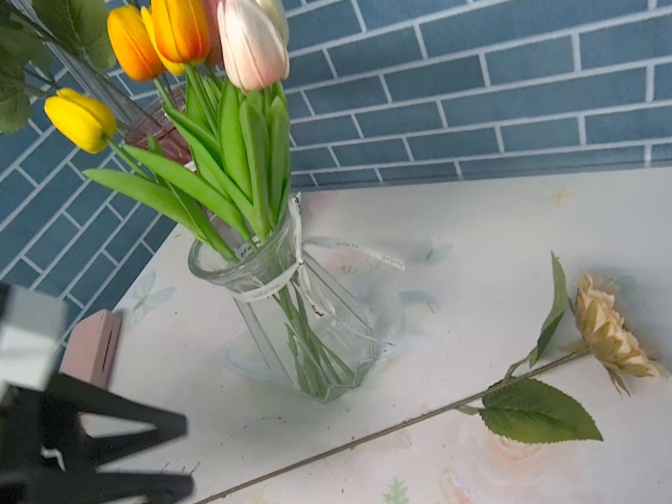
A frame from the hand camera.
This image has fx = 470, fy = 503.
Question: Is the point at 484,242 out past 100 cm from the camera?
Answer: no

Question: How far back from the lens is the cream sunflower located at 409,420?
Answer: 40.7 cm

Question: how much behind the point at 81,120 is the point at 587,87
Answer: 12.5 cm

Question: Checking: how far is the point at 261,240 from my camera right now?
Answer: 37.1 cm

Question: So which is further, the point at 664,112 or the point at 126,185?
Answer: the point at 664,112

Question: From the viewpoint of this shot, is the point at 131,254 under 50 cm away?
Answer: no

Question: Tell me how far it is between the point at 261,240 and the point at 664,112.
Answer: 41.8 cm

